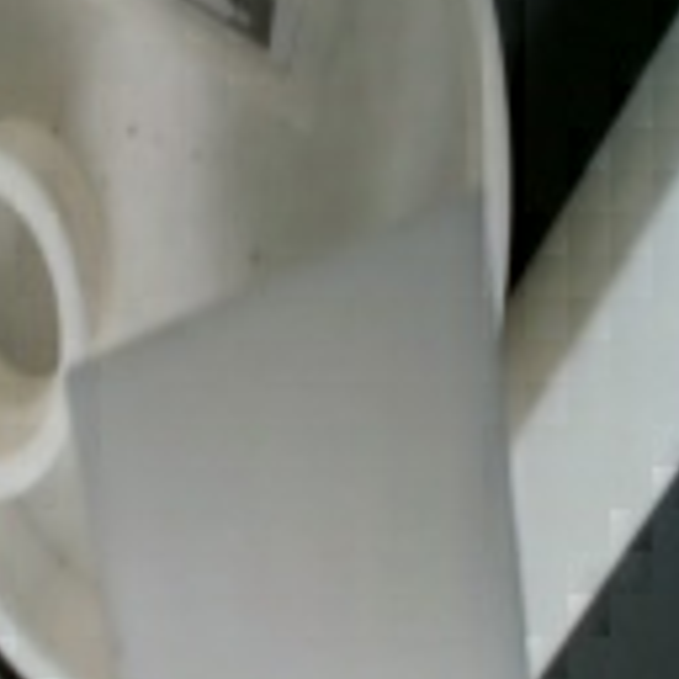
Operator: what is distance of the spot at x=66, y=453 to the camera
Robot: 6.3 inches
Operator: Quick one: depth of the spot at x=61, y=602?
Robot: 6.0 inches
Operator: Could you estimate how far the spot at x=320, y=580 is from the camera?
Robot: 2.8 inches
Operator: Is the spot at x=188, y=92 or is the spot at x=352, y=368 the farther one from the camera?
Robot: the spot at x=188, y=92
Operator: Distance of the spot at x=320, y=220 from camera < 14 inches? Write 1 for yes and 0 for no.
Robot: 1
